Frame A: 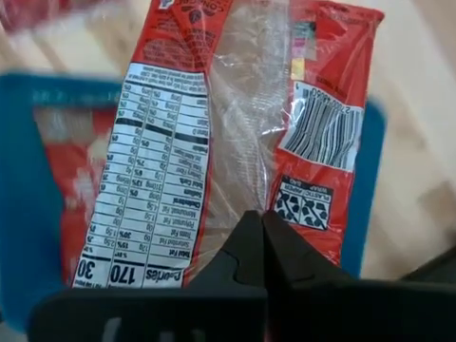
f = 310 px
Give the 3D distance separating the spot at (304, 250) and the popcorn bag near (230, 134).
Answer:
7.3 cm
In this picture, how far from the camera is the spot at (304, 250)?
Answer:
7.4 cm
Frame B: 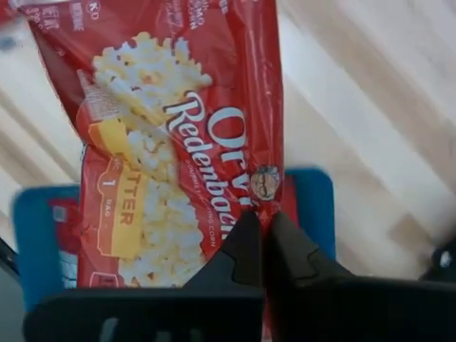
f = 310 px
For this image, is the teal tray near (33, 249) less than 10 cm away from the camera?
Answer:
no
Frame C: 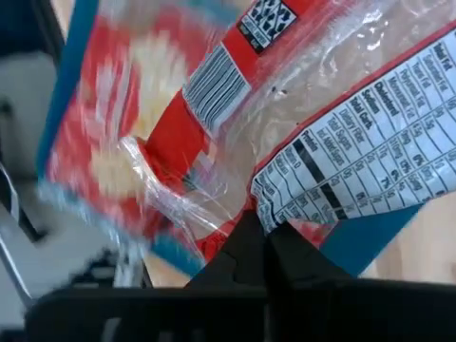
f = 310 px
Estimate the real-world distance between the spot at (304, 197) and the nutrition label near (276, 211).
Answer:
1.0 cm
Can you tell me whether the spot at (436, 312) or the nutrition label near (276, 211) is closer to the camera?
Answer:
the spot at (436, 312)
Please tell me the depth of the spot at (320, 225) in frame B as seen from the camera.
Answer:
27.2 cm
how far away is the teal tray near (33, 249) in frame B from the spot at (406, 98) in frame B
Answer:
35.3 cm
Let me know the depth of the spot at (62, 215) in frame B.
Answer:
26.8 cm
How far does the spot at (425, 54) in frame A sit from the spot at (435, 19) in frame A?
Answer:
2.6 cm
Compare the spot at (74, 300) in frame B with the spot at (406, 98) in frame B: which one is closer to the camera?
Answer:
the spot at (74, 300) in frame B
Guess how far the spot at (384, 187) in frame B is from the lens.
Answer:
28.5 cm
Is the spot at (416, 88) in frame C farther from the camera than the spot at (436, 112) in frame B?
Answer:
no
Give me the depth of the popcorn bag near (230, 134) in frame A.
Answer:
13.6 cm
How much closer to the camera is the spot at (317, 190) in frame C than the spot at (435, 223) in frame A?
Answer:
16.1 cm
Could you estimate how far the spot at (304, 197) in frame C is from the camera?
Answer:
9.8 cm
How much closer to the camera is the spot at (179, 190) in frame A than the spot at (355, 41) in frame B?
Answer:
14.9 cm
